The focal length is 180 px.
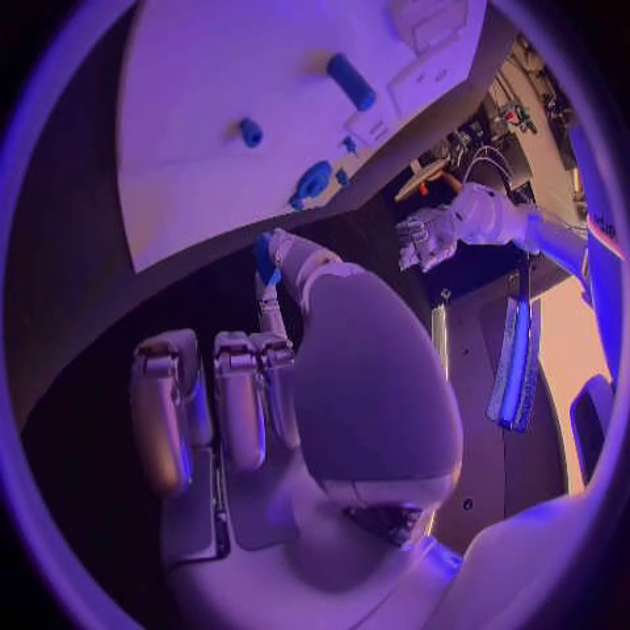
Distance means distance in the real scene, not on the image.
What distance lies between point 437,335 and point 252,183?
268.1cm

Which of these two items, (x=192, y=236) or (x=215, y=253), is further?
(x=215, y=253)

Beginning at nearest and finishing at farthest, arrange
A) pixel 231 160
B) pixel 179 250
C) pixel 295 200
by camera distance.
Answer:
pixel 231 160
pixel 179 250
pixel 295 200

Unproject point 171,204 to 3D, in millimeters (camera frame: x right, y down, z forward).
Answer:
(-114, -73, 108)

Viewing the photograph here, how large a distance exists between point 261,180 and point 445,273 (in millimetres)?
3154

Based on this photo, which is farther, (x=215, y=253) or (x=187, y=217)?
(x=215, y=253)

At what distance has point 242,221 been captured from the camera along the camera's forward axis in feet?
0.736

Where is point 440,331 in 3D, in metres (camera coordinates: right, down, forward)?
(1.830, 0.187, 2.089)

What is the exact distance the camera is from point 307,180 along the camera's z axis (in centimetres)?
22.2

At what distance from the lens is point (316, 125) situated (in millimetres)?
142

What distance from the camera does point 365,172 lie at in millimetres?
378

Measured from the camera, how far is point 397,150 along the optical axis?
1.107 feet

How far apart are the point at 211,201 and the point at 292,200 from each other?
14.2 centimetres

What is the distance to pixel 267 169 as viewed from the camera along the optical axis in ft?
0.540

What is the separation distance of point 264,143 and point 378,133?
0.195m

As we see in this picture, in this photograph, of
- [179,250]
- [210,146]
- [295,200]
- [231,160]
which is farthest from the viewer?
[295,200]

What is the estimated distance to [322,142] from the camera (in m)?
0.177

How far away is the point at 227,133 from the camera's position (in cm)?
8.8

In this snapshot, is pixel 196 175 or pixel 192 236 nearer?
pixel 196 175

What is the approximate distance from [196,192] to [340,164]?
239 millimetres

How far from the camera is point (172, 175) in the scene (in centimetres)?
8.8

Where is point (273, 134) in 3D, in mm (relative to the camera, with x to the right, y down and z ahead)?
(-32, -126, 123)

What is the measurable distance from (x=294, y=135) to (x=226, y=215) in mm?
108
